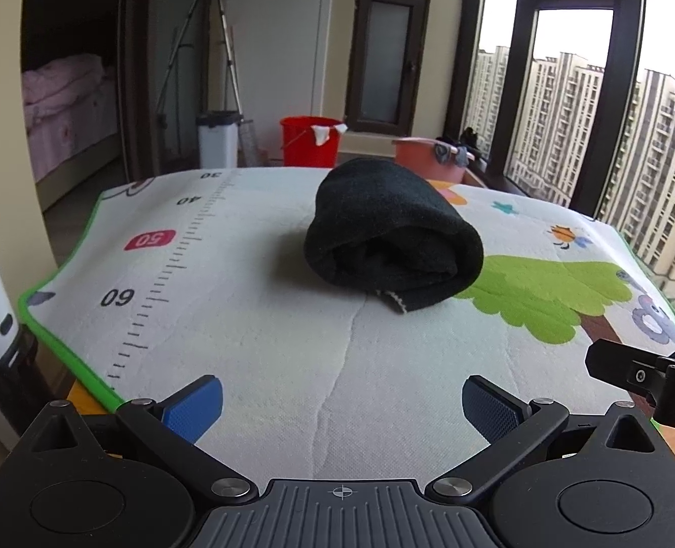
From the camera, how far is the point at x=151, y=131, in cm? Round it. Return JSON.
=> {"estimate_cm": 133}
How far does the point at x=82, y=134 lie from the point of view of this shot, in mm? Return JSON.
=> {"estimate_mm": 1591}
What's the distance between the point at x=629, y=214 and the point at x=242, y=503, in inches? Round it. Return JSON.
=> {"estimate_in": 50}
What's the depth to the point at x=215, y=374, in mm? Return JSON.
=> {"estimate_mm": 232}
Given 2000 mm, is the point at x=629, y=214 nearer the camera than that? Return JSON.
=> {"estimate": true}
